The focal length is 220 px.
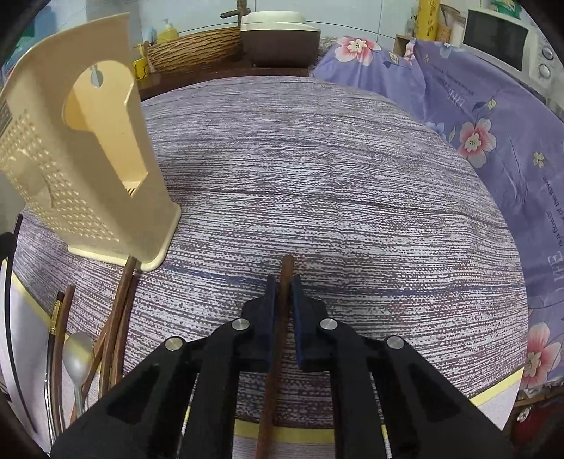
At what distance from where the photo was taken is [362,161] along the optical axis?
0.20 meters

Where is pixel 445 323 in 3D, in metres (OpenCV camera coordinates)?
(0.109, 0.064, 0.105)

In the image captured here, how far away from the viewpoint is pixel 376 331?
109mm

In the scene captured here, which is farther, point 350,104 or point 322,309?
point 350,104

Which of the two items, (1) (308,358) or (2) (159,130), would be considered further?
(2) (159,130)

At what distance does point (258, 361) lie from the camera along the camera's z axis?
0.202 feet

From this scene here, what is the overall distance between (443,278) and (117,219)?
0.704ft

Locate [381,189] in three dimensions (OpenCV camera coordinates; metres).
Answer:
(0.089, -0.035, 0.179)

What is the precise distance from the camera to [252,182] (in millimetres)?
183

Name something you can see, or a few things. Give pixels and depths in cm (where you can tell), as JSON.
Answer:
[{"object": "brown chopstick", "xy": [286, 272], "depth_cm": 13.1}, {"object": "spoon", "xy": [76, 356]}]

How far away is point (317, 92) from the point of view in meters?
0.33

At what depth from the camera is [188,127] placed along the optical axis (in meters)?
0.26

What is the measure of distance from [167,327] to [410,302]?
0.508 feet

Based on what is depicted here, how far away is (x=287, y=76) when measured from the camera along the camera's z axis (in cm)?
39.3

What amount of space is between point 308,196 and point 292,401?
5.73 inches

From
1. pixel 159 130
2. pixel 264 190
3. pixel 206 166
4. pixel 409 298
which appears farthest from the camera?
pixel 159 130

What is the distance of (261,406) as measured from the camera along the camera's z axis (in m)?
0.09

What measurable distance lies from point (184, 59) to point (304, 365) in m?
0.78
